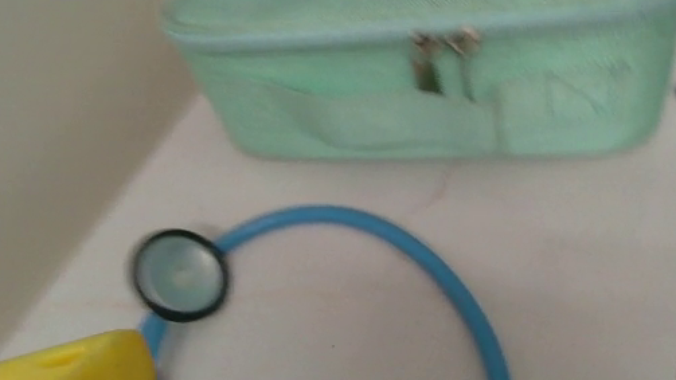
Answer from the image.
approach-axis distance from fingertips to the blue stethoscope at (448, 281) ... 11.3 cm
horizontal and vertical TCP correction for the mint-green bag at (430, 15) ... 0.7 cm right and 2.9 cm up
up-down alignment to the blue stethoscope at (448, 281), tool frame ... 7.7 cm down
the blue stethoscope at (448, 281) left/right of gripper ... Right
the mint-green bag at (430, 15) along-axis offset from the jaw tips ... 15.2 cm
